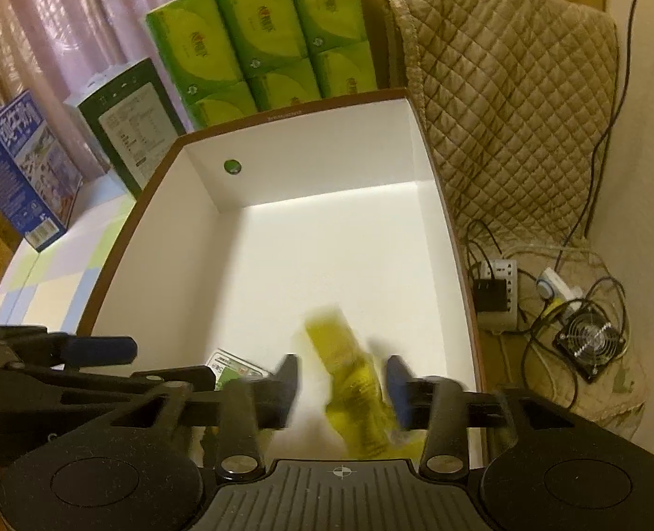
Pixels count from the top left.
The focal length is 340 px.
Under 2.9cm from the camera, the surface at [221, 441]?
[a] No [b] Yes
a
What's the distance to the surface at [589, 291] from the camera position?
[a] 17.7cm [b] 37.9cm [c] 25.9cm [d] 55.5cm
d
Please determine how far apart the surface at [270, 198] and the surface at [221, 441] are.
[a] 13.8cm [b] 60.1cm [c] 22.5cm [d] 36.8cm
d
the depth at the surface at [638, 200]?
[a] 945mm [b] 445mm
b
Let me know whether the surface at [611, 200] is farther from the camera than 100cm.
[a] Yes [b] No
b
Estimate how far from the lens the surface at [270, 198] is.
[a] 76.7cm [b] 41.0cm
b
